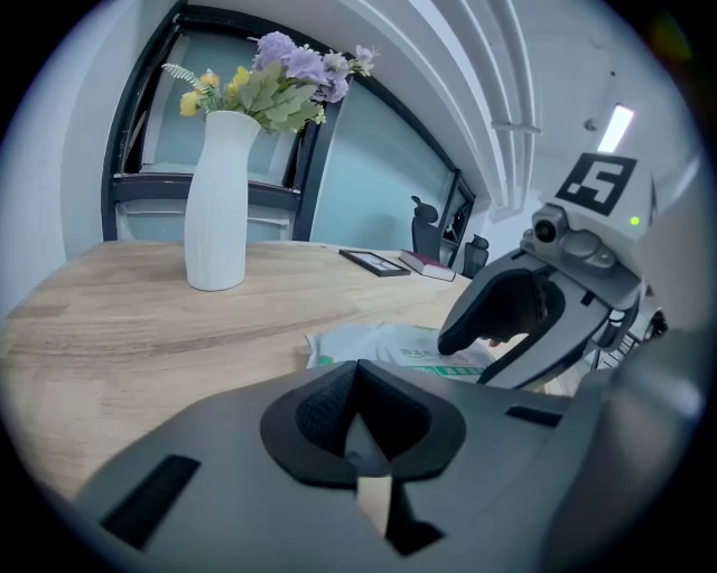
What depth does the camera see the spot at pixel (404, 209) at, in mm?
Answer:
The camera is 1432 millimetres from the spot at pixel (404, 209).
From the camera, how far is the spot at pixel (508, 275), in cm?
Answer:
11.1 centimetres, roughly.
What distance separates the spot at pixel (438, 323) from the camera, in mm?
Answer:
Around 281 millimetres.
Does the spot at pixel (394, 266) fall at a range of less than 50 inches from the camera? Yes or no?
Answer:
yes
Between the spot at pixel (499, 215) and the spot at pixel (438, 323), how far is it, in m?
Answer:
I get 3.861 metres.
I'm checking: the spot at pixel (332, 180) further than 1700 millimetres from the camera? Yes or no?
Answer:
no
